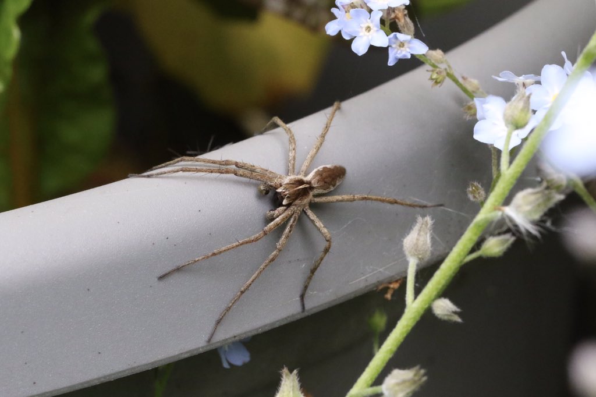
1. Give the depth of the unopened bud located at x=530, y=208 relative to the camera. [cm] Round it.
12 cm
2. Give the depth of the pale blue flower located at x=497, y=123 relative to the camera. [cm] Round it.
14 cm
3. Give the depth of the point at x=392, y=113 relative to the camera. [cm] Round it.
15 cm
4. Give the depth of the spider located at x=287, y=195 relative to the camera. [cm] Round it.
14 cm
